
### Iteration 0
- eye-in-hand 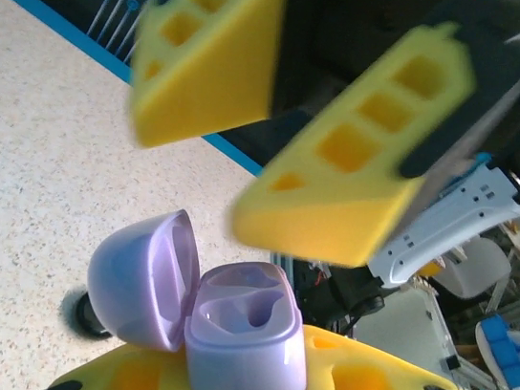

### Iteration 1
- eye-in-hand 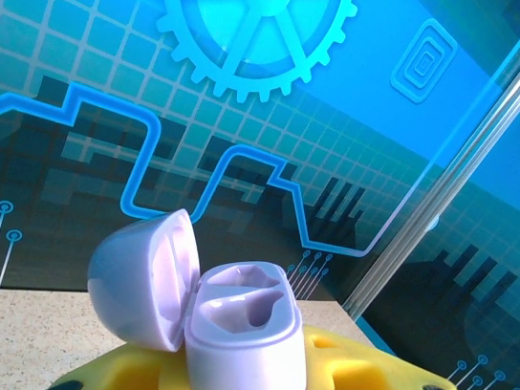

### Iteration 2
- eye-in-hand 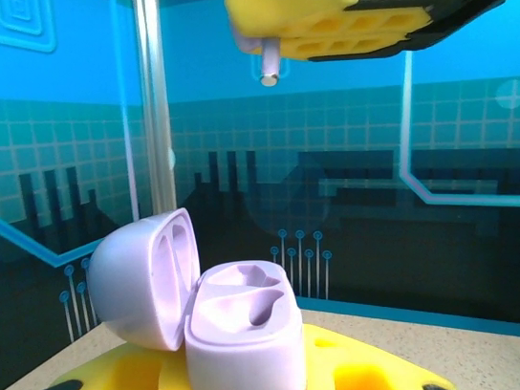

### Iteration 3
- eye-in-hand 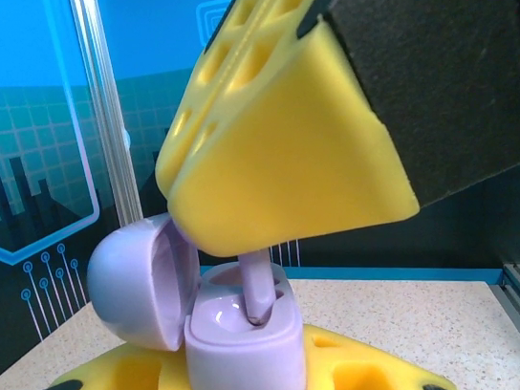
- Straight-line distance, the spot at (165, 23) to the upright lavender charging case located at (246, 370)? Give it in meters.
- It's about 0.751 m.
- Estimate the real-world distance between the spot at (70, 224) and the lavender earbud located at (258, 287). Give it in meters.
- The distance is about 0.697 m.
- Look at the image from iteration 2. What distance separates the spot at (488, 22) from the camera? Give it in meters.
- Depth: 0.588 m.
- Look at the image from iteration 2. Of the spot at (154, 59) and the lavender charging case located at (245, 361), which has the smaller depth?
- It's the lavender charging case located at (245, 361).
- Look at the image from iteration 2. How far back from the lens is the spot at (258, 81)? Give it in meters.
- 0.729 m or so.
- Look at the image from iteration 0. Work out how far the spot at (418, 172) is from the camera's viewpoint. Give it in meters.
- The depth is 0.072 m.
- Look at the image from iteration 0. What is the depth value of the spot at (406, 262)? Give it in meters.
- Looks like 0.478 m.
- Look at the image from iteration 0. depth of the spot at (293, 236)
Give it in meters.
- Looks like 0.083 m.
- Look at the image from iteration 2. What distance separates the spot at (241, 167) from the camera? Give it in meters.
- Depth: 0.775 m.
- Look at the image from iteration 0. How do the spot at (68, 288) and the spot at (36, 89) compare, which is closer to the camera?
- It's the spot at (68, 288).
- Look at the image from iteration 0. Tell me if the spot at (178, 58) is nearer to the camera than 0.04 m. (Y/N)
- N
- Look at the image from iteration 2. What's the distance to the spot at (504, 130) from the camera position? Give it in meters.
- Its depth is about 0.607 m.
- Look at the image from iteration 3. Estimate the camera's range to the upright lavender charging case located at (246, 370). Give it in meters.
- Roughly 0.053 m.
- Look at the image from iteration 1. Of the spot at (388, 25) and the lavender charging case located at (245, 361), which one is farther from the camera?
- It would be the spot at (388, 25).
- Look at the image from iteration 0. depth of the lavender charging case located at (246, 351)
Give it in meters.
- It's 0.053 m away.
